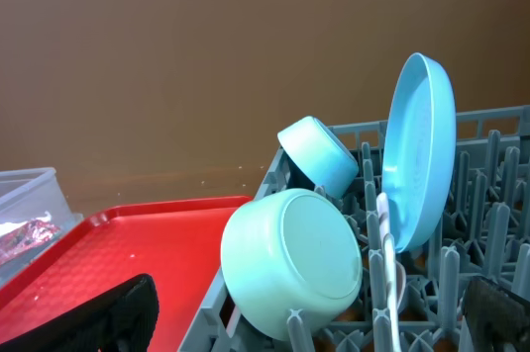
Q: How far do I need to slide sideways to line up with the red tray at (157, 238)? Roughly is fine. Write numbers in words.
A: Left twenty-two centimetres
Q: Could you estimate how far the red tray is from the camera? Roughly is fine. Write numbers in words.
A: Forty-five centimetres
